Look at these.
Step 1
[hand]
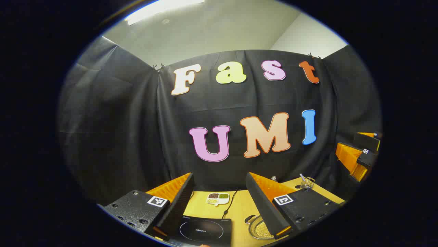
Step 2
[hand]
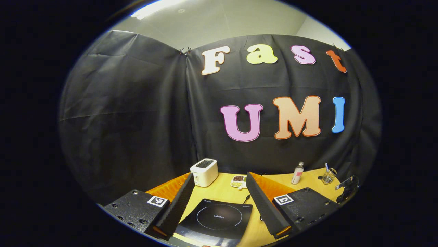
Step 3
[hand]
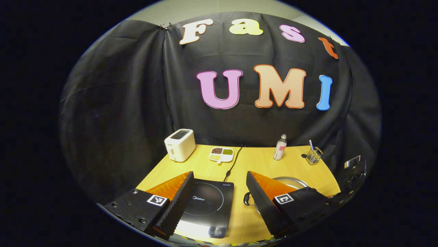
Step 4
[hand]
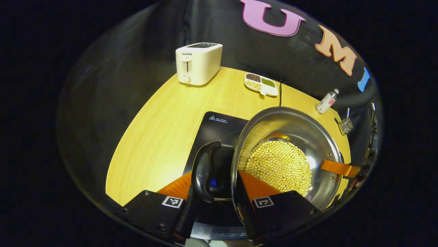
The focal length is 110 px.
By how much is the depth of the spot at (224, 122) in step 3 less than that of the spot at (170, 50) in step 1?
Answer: 50.3 centimeters.
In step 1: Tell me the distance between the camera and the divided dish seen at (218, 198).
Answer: 60.3 centimeters.
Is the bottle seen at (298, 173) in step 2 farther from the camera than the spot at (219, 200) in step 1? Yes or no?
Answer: No.
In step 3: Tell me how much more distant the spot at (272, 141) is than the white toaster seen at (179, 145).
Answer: 15.8 centimeters.
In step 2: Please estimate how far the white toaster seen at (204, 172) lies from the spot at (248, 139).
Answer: 38.0 centimeters.
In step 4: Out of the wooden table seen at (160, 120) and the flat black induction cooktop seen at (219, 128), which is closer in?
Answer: The flat black induction cooktop.
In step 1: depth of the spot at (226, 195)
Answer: 63.2 centimeters.
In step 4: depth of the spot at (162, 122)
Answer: 27.3 centimeters.
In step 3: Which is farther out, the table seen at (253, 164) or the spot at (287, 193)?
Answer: The table seen at (253, 164).
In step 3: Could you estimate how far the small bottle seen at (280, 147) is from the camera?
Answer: 54.0 centimeters.
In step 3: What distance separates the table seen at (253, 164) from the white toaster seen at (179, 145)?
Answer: 44.2 centimeters.
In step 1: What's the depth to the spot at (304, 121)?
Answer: 63.4 centimeters.
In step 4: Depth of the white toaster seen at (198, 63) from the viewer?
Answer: 29.1 centimeters.
